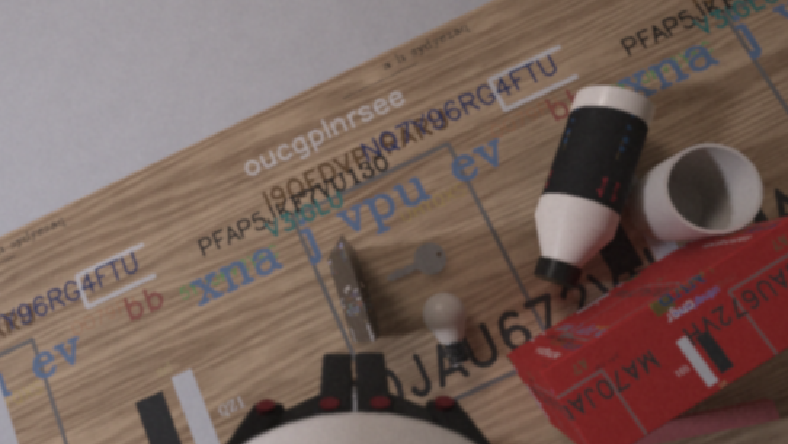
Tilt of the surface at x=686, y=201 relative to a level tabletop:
0°
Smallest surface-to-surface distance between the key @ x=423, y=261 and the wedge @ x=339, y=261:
16 millimetres
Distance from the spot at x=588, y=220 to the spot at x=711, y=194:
107 millimetres
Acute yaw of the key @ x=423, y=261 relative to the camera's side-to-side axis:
43°
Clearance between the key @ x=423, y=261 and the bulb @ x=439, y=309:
17 millimetres
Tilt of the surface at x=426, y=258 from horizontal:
0°
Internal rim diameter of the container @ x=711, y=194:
54 millimetres
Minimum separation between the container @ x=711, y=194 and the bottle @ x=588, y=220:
8 millimetres
